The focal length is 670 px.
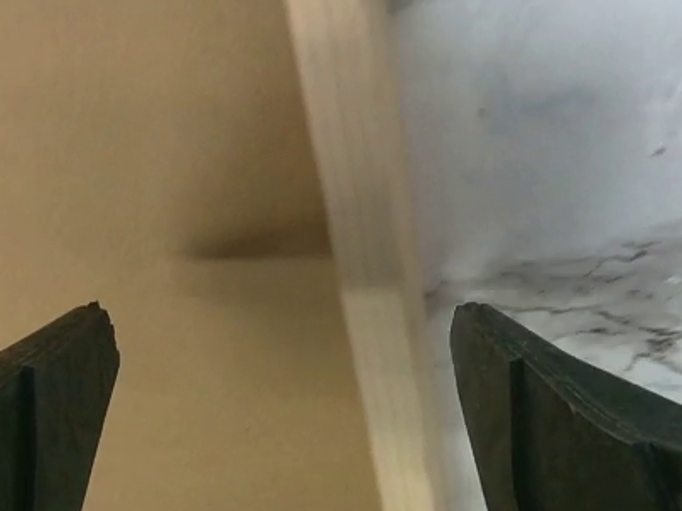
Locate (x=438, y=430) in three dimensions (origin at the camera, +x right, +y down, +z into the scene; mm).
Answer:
(27, 48, 186)

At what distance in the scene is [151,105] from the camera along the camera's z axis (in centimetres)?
15.8

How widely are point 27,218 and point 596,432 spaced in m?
0.16

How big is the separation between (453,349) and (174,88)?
0.09 metres

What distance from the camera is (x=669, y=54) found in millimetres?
130

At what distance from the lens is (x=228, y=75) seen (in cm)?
15.0

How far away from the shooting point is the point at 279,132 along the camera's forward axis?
15.4 centimetres

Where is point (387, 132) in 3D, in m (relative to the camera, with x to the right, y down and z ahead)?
(0.010, -0.026, 0.141)

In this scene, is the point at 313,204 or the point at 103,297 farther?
the point at 103,297

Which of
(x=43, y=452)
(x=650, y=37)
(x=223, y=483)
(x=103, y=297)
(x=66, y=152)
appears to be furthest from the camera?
(x=223, y=483)

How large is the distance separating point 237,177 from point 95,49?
0.05 metres

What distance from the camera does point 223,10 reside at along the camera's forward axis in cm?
14.3

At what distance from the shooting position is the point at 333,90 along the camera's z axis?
0.14 meters

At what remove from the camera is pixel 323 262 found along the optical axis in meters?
0.17

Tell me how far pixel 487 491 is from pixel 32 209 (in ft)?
0.46

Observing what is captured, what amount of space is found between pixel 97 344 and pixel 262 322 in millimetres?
56

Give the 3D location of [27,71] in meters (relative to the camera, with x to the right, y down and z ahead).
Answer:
(-0.079, -0.047, 0.162)

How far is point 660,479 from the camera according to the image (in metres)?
0.07

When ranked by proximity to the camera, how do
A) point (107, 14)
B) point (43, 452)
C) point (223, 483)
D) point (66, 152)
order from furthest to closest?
1. point (223, 483)
2. point (66, 152)
3. point (107, 14)
4. point (43, 452)

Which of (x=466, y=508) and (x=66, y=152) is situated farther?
(x=466, y=508)

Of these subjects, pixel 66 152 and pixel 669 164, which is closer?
pixel 669 164

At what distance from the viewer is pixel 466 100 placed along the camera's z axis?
0.14 meters

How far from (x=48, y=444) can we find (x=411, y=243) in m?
0.09
